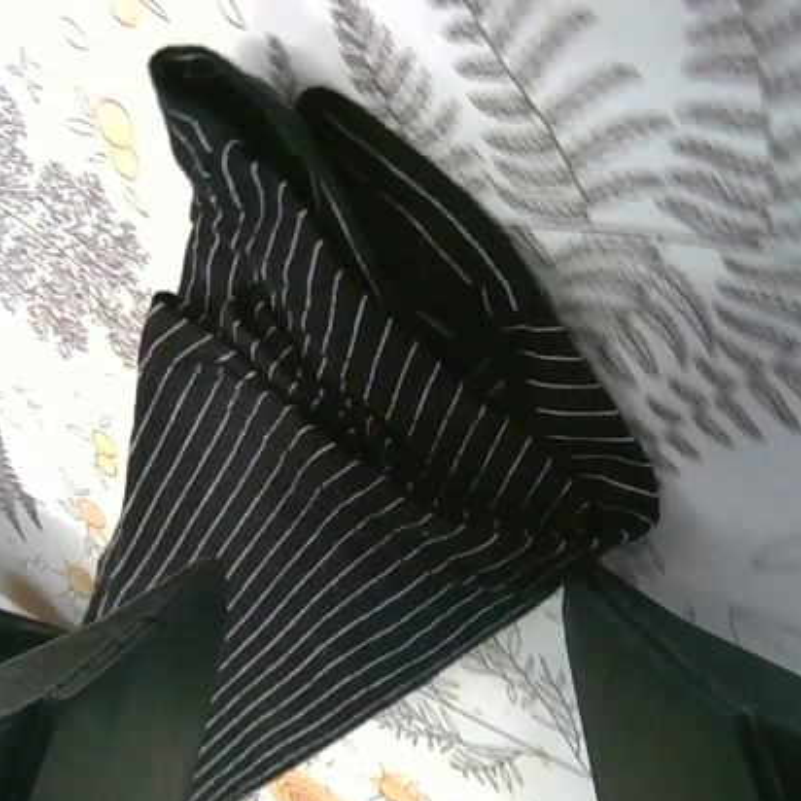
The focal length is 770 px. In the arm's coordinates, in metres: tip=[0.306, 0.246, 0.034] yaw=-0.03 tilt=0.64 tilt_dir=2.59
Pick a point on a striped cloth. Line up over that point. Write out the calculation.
Striped cloth: pixel (376, 428)
Going straight down, the gripper lands at: (423, 545)
Gap right in the picture ≈ -0.012 m
Gap up in the picture ≈ 0.023 m
Picture right, in the arm's axes = (cos(yaw), sin(yaw)) = (cos(-0.03), sin(-0.03)) = (1.000, -0.030)
Picture up, in the arm's axes = (-sin(yaw), cos(yaw)) = (0.030, 1.000)
Move = gap right * picture right + gap up * picture up = -0.012 * (1.000, -0.030) + 0.023 * (0.030, 1.000) = (-0.011, 0.023) m
Target = tip + move = (0.306, 0.246) + (-0.011, 0.023) = (0.295, 0.269) m
Length of the move = sqrt((-0.011)^2 + 0.023^2) = 0.025 m
Lined up before moving (within 0.02 m)? 0.025 >= 0.02, so no
